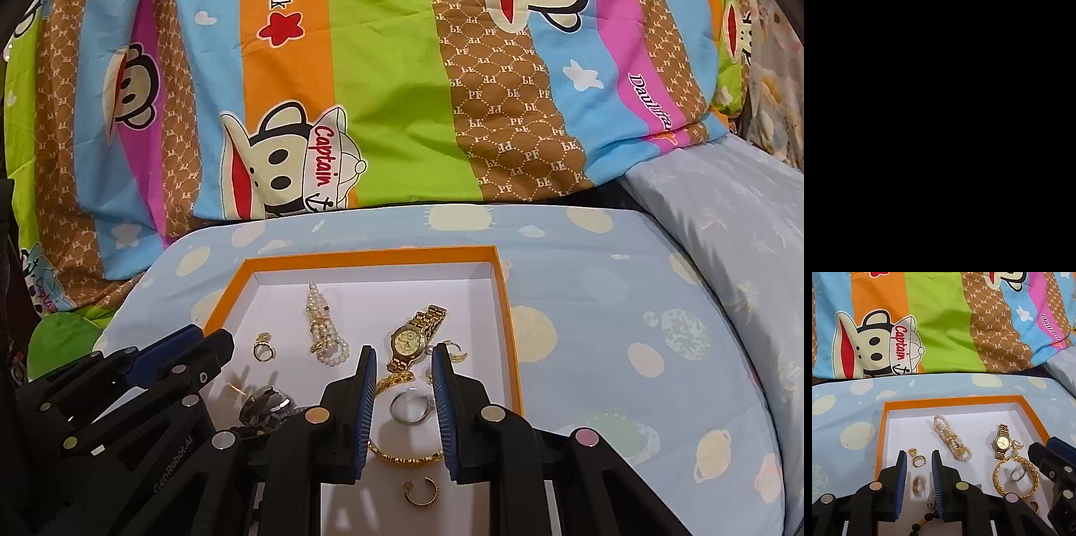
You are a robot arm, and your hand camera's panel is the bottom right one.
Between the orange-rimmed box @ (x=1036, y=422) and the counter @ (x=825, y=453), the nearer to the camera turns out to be the counter.
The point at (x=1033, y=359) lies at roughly 376 mm from the camera.
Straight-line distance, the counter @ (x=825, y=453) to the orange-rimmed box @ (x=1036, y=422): 289 mm.
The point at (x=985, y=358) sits 397 mm from the camera.
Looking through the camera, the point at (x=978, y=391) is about 285 mm away.
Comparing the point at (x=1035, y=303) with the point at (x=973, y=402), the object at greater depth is the point at (x=1035, y=303).
